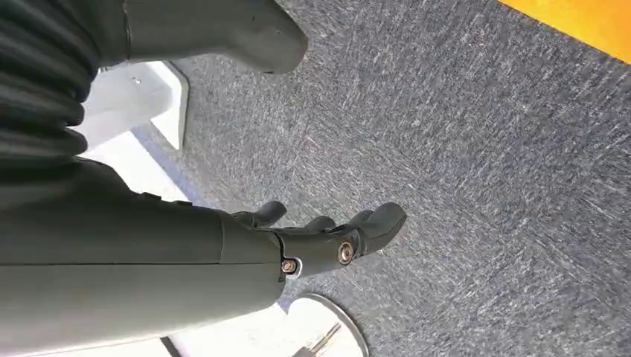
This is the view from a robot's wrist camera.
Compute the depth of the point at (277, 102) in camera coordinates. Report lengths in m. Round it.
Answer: Depth: 0.88 m.
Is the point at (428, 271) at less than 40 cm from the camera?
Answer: No.
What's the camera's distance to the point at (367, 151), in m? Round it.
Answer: Roughly 0.75 m from the viewpoint.
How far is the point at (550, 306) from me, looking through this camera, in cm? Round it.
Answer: Maybe 60 cm.
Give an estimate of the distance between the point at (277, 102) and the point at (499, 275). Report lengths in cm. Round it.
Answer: ~67 cm
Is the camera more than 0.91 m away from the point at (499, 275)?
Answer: No.
